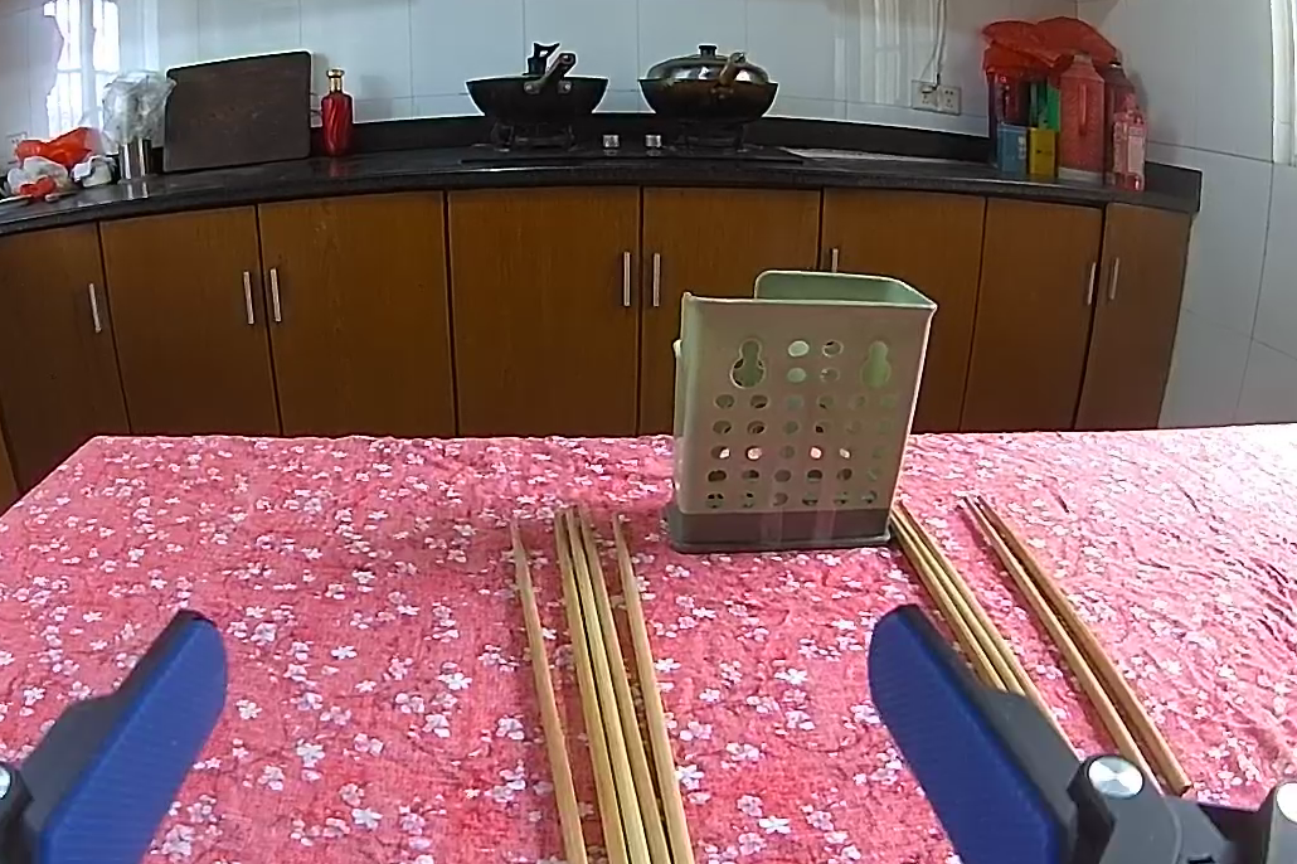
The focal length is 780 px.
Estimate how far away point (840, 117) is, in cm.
195.6
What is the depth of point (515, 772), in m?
0.269
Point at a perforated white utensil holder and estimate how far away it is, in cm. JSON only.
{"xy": [796, 386], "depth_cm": 38.0}
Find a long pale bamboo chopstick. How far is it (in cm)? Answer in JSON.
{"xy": [524, 585], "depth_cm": 38.4}
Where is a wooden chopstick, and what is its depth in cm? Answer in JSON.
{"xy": [1138, 722], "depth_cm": 24.9}
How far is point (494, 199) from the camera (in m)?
1.451
